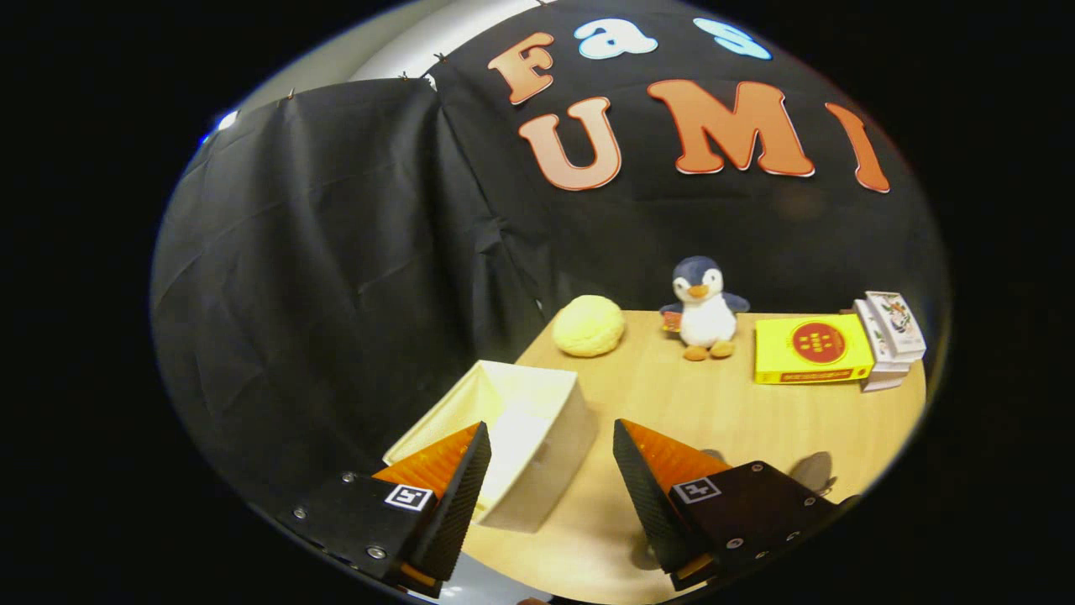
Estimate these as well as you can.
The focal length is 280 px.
In this photo, of the storage box at pixel column 537, row 471 and the plush penguin at pixel column 704, row 309, the more distant one is the plush penguin.
Measured across, the round yellow cushion at pixel column 589, row 326 comes to 0.18 metres.
The round yellow cushion at pixel column 589, row 326 sits 0.60 metres from the camera.
Measured from the camera, the wooden table at pixel column 672, row 403 is 0.44 metres away.
